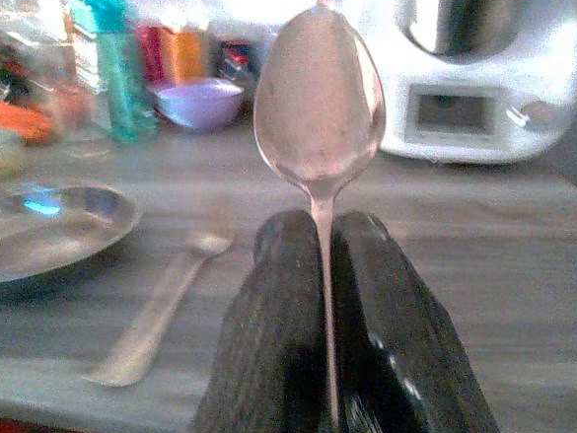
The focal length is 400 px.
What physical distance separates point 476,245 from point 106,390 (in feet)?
0.938

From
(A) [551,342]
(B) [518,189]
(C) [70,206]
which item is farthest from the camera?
(B) [518,189]

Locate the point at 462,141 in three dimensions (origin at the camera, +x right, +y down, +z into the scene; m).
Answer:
(0.207, -0.089, 0.470)

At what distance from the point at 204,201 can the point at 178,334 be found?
18.8 centimetres

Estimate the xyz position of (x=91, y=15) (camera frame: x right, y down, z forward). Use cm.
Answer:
(-26.1, -26.6, 52.8)

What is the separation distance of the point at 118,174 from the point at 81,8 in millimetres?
242

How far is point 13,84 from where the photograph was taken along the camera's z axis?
0.715 meters

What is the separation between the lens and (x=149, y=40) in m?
0.696

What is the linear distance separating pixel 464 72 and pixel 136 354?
1.578 ft

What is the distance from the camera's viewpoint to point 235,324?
62 mm

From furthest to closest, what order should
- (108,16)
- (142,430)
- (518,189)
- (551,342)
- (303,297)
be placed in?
(108,16), (518,189), (551,342), (142,430), (303,297)

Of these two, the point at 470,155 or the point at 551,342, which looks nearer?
the point at 551,342

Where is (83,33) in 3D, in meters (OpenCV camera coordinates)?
(-0.275, -0.246, 0.536)

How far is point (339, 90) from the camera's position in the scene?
0.119 meters

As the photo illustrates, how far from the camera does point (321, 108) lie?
0.118m

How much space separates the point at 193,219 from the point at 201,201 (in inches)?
1.63

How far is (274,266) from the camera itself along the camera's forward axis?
6.9cm

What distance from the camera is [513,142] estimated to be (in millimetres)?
457

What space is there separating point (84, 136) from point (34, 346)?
0.364m

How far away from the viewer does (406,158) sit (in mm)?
529

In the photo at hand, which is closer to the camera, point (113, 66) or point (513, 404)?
point (513, 404)

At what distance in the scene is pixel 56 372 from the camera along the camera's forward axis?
0.686 feet

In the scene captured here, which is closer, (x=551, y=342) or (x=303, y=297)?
(x=303, y=297)
